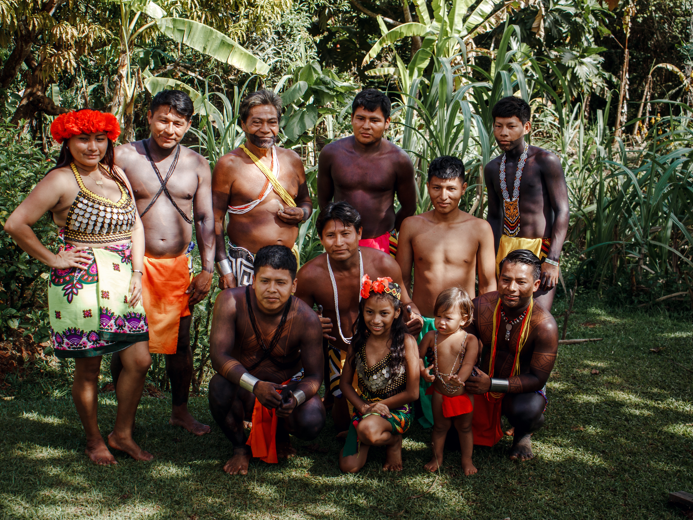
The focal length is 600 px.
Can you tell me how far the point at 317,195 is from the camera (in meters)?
4.22

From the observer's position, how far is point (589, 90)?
12441 millimetres

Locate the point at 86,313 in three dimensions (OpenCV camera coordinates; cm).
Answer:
(-124, 25, 282)

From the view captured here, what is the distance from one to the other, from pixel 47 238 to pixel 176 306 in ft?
4.43

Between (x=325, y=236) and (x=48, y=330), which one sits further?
(x=48, y=330)

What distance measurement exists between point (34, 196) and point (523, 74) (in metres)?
3.66

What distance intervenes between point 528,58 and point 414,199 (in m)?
2.04

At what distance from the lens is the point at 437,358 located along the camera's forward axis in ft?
10.1

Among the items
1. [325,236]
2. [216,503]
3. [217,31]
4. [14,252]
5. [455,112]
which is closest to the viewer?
[216,503]

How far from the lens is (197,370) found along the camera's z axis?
13.9 feet

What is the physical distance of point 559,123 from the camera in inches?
283

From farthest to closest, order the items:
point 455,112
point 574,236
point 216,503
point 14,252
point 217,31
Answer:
point 217,31 > point 574,236 > point 455,112 > point 14,252 > point 216,503

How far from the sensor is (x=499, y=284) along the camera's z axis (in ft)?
10.1

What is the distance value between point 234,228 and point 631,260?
4532 mm

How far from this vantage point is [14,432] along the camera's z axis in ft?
10.9

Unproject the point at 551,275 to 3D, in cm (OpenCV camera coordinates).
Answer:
(123, 9, 359)

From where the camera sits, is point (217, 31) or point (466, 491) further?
point (217, 31)

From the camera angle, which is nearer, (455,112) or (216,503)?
(216,503)

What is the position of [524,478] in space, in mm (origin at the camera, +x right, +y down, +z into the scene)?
(878, 1074, 2960)

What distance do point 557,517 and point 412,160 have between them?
2.49m

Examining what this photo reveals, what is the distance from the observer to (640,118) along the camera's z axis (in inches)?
218

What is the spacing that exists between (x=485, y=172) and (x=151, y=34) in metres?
7.39

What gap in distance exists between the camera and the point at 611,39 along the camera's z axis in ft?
49.1
